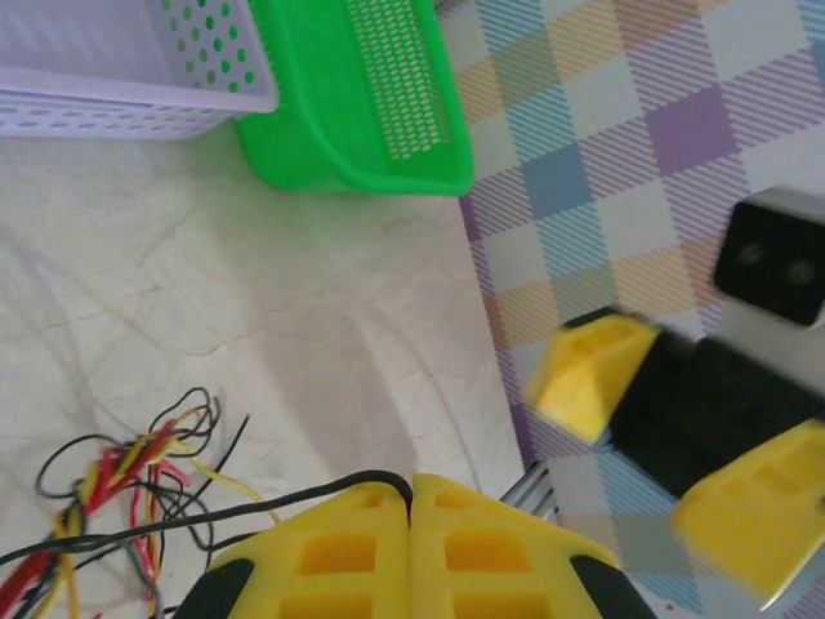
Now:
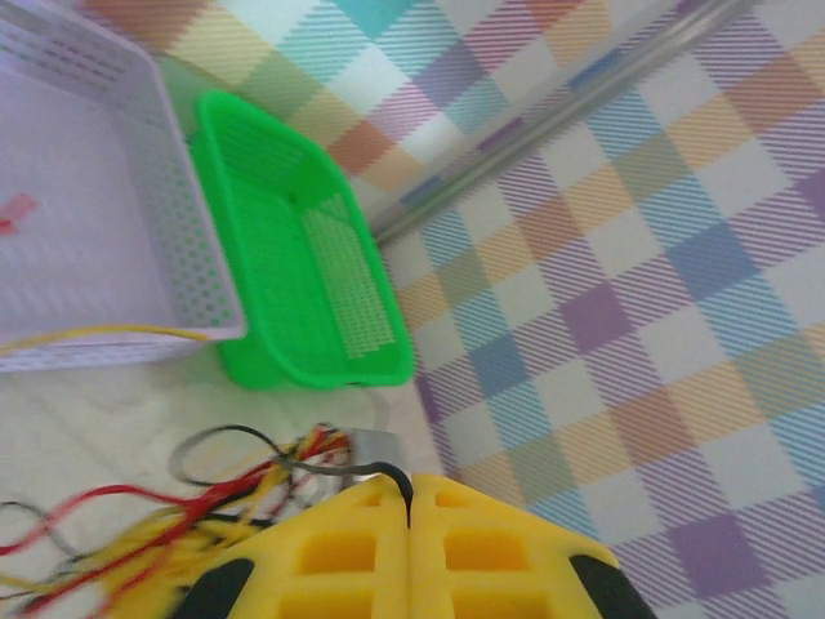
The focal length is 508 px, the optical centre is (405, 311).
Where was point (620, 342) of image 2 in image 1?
[716, 165]
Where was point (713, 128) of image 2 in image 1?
out of view
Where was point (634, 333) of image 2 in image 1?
[737, 155]
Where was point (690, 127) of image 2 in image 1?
out of view
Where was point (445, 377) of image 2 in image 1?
[490, 191]
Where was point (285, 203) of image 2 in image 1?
out of view
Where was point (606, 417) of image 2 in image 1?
[677, 251]
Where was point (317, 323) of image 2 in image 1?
[355, 109]
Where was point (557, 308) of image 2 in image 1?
[643, 116]
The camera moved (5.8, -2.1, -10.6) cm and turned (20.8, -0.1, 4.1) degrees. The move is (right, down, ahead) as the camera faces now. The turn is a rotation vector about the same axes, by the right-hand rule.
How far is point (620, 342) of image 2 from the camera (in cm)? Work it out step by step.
In image 1: (716, 165)
Lens distortion: small
With the camera's turn undone = (716, 165) rotated by (-20.8, 0.1, -4.1) degrees = (700, 332)
Parallax in x = 700 - 620 = 80 px
Pixels from centre = 700 - 405 = 295 px
Depth = (focal length * move right - pixels from centre * move ahead) / parallax = (508 * 5.8 - 295 * (-10.6)) / 80 = (2946.4 - (-3127)) / 80 = 6073.4 / 80 = 75.9 cm
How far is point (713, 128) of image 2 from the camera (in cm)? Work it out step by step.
In image 1: out of view, so can't triangulate
Estimated depth: about 73.1 cm
